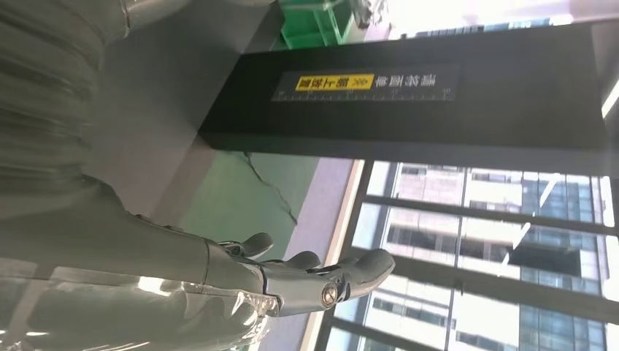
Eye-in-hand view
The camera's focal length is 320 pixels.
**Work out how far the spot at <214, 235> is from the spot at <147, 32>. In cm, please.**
29.7 centimetres

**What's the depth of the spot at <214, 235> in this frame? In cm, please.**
50.0 centimetres

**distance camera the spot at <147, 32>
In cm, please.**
33.5 centimetres

